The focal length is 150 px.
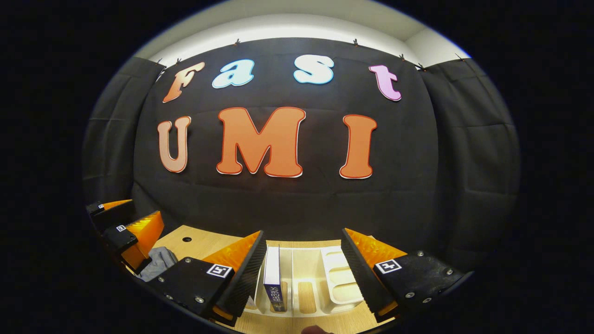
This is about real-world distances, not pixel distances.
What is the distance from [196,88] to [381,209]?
117.7 centimetres

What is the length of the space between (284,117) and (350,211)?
0.550 metres

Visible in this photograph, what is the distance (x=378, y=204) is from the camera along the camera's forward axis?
2.127 feet

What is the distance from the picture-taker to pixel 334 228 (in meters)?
0.666

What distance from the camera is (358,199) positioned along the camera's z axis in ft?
2.084

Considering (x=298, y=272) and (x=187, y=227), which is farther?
(x=187, y=227)

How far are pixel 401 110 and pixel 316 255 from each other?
2.745 feet

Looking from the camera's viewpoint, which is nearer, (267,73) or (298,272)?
(298,272)

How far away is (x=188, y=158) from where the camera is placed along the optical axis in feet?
1.825

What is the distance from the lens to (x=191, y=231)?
625 mm

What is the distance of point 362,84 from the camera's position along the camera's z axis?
549 mm

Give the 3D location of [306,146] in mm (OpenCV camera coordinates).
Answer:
(30, -110, 572)

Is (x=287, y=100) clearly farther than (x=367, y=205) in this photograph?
No

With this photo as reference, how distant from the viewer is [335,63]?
52.5cm

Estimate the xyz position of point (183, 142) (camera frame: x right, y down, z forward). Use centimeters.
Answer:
(-53.9, -15.4, 53.0)

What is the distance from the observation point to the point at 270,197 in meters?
0.618

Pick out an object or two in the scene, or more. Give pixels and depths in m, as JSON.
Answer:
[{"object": "book", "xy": [273, 278], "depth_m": 0.202}, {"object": "bookshelf", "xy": [341, 278], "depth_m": 0.256}]

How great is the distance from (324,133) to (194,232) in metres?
0.896
